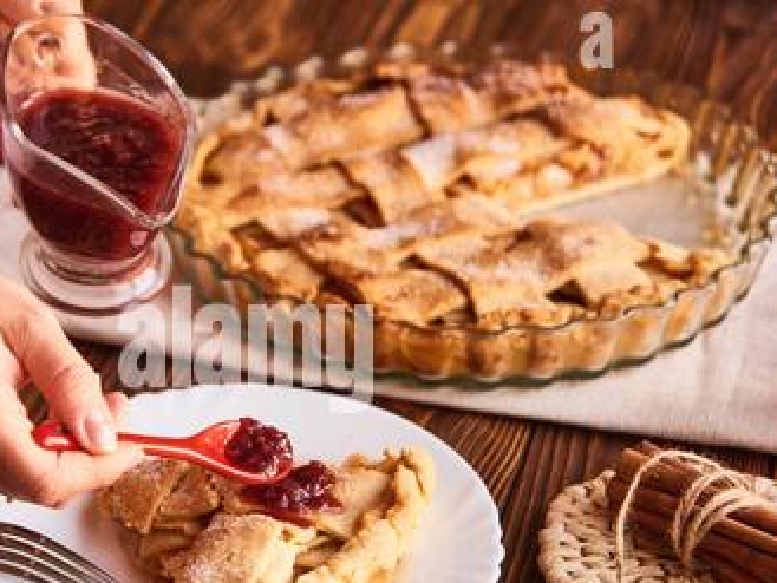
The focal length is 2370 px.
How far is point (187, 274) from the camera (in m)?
1.073
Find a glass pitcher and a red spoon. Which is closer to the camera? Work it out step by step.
Glass pitcher: at (93, 159), depth: about 97.5 cm
Red spoon: at (183, 449), depth: about 87.0 cm
Depths: 87.0 < 97.5
Closer to the camera: red spoon
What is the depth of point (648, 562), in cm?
89.8
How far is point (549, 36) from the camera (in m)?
1.283
